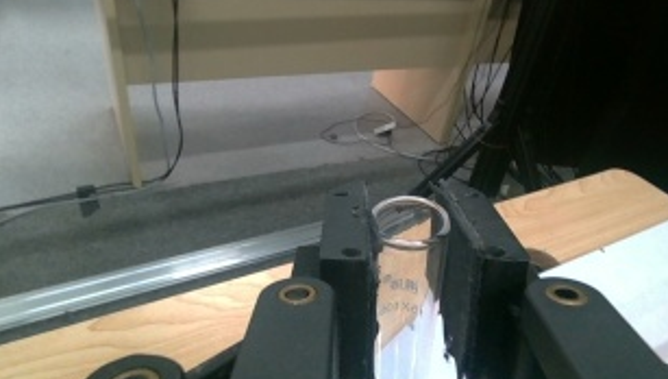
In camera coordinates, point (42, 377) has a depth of 27 centimeters.
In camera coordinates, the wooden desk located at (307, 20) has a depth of 145 centimeters.
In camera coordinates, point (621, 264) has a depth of 38 centimeters.
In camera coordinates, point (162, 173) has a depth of 158 centimeters.
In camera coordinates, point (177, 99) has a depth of 140 centimeters.
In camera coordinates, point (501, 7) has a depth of 166 centimeters.
